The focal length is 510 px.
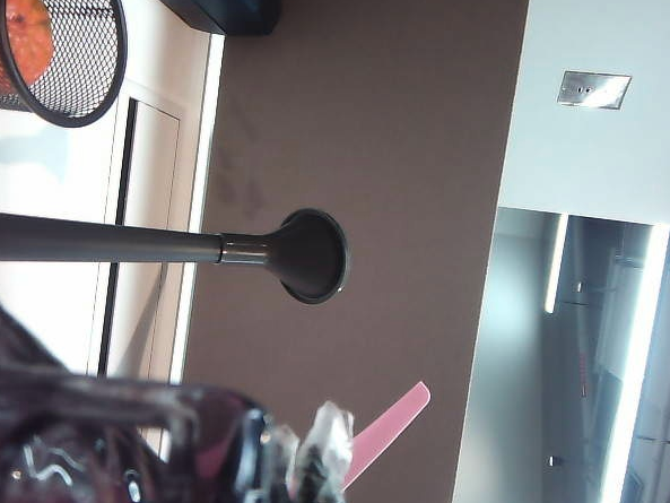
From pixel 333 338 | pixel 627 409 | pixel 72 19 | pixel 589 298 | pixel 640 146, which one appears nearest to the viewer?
pixel 72 19

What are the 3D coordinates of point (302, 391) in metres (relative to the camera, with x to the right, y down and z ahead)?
(-0.037, 0.157, 0.576)

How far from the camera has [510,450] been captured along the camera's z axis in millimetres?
3997

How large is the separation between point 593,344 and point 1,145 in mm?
3775

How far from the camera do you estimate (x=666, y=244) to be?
9.499ft

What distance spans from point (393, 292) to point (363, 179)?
0.12 meters

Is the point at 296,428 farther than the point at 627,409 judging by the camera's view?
No

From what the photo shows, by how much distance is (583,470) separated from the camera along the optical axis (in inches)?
137.01

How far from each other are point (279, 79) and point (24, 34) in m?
0.33

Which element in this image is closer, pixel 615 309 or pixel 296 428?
pixel 296 428

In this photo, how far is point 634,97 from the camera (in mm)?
1768

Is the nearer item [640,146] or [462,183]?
[462,183]

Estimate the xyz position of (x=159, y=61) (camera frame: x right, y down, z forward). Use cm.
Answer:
(-17.1, -18.5, 50.8)

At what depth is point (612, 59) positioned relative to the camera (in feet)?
5.80

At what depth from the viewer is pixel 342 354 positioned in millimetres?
563

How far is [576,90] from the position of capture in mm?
1795

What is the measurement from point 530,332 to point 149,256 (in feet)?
13.51

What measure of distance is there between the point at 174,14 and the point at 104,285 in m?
0.28

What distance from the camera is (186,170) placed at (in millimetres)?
586

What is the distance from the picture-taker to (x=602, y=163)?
1.83 m

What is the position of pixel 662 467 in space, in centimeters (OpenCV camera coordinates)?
(180.9, 119.2, 280.6)

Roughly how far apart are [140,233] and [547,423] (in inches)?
168.69

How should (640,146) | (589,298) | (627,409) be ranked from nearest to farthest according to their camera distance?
(640,146) < (627,409) < (589,298)
